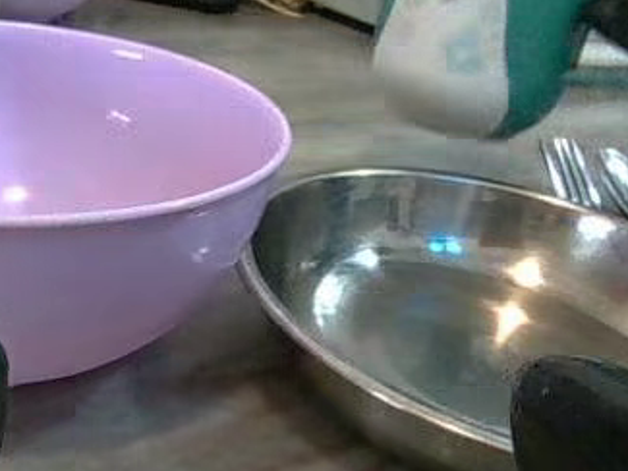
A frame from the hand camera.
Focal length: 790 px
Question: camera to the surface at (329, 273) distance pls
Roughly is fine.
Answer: Roughly 24 cm.

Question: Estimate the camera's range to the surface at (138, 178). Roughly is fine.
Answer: Roughly 23 cm.

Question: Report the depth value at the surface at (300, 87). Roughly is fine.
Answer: Roughly 48 cm.

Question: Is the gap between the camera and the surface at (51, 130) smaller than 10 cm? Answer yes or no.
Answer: No.

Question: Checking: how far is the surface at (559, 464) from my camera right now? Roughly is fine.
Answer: Roughly 9 cm.

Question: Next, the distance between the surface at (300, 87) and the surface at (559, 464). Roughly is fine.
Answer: Roughly 41 cm.

